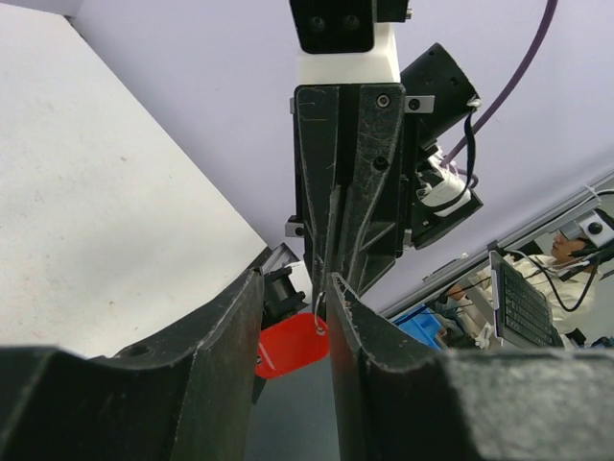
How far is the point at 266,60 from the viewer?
0.799m

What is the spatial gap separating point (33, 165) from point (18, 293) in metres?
0.217

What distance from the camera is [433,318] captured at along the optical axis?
124.0 centimetres

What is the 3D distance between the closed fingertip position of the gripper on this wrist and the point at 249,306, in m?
0.023

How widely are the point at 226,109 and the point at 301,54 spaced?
694 millimetres

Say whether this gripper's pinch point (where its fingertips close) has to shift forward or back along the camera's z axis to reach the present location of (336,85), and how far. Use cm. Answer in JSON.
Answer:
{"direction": "forward", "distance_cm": 4.9}

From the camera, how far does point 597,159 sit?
705 mm

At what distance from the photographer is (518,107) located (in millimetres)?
709

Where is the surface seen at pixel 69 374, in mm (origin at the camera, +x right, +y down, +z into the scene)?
(-25, 15, 40)

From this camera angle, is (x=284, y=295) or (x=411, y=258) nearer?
(x=284, y=295)

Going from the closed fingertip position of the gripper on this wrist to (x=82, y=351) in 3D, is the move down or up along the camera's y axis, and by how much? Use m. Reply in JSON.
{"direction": "down", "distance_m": 0.127}

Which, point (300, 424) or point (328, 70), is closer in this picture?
point (328, 70)

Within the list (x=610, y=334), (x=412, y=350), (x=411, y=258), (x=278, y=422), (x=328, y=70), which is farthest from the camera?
(x=610, y=334)

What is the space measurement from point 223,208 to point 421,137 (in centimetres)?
64.6

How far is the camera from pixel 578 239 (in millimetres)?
737

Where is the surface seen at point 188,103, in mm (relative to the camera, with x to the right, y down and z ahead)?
(-271, -306, 874)

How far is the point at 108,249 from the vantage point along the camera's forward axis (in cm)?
57.4

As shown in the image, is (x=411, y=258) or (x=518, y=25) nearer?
(x=518, y=25)

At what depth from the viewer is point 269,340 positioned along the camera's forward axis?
0.531 feet

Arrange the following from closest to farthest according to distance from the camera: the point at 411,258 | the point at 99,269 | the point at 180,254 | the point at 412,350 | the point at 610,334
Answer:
the point at 412,350 < the point at 99,269 < the point at 180,254 < the point at 411,258 < the point at 610,334

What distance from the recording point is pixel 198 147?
90.5cm

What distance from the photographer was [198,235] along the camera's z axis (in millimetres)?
745

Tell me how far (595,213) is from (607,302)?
115.11 inches

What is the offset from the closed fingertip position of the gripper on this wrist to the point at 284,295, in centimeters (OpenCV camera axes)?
(-2.8, 7.9, 45.4)

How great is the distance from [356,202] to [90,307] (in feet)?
1.509

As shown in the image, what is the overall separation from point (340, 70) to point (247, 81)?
0.679 meters

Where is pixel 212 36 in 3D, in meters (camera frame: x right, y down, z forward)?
(-0.200, -0.428, 0.812)
